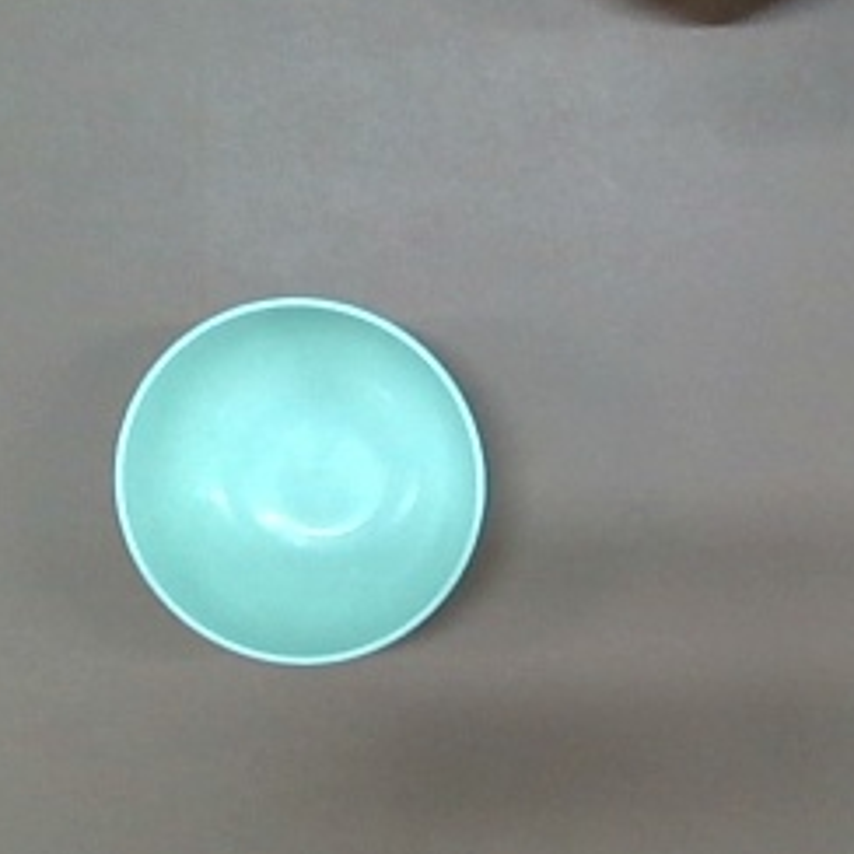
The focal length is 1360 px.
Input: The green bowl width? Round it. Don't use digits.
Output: Fourteen centimetres
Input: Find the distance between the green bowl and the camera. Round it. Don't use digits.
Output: Fifty-four centimetres
